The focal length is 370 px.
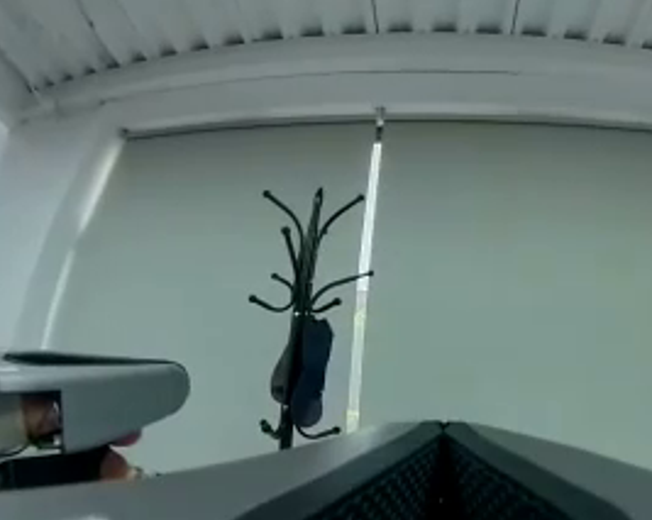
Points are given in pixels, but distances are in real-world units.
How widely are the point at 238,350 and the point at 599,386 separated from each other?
147.6 cm

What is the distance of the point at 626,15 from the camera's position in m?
1.200

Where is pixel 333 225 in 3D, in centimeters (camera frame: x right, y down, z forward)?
(3.0, -15.6, 171.6)

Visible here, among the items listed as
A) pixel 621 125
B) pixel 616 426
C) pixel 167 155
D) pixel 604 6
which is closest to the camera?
pixel 616 426

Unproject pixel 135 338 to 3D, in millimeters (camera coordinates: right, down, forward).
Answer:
(-926, 369, 1793)

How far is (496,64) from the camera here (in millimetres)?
1524

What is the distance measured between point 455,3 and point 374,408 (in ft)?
6.177

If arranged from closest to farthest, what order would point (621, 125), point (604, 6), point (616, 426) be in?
point (616, 426), point (604, 6), point (621, 125)

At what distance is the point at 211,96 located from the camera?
2.128 meters

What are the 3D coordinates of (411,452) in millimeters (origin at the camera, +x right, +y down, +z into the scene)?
(21, 55, 96)

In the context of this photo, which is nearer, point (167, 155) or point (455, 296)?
point (455, 296)

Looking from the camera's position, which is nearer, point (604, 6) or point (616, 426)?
point (616, 426)

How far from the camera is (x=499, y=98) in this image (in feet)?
5.392

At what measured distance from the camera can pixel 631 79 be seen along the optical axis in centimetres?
130.2

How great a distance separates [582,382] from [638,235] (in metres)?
0.746

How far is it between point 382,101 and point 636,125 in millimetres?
1422

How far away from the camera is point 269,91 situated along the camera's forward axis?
2.010 m

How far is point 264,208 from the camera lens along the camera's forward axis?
6.138ft

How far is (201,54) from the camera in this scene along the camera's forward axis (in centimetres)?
210.9

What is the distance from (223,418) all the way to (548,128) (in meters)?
2.063

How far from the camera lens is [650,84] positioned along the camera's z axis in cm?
127.3

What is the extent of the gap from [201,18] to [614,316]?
257.4 cm
